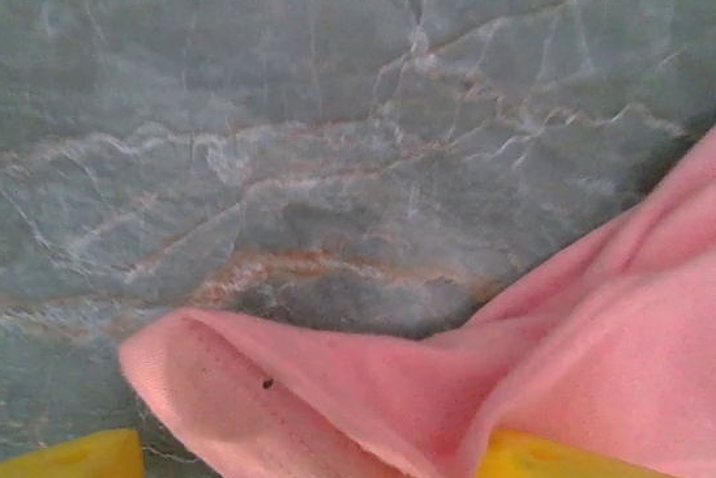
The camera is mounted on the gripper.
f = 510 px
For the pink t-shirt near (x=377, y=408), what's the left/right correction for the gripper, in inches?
right 0.5 inches
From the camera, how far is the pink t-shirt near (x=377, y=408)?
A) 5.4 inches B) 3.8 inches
B)
